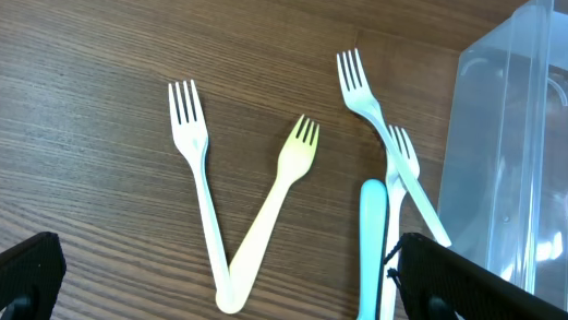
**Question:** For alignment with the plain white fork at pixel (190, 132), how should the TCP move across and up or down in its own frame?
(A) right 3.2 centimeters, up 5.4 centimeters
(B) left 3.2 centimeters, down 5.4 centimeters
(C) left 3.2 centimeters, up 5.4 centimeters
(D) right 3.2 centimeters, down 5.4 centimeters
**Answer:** (B) left 3.2 centimeters, down 5.4 centimeters

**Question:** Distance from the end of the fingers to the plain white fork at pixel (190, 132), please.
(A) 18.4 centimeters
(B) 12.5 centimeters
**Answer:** (A) 18.4 centimeters

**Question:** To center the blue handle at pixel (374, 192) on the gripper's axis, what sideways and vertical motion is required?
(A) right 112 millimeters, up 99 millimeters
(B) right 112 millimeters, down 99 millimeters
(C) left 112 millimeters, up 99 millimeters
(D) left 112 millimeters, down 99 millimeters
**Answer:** (B) right 112 millimeters, down 99 millimeters

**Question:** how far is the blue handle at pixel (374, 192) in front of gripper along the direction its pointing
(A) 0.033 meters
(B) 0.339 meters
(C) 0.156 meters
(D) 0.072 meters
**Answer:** (C) 0.156 meters

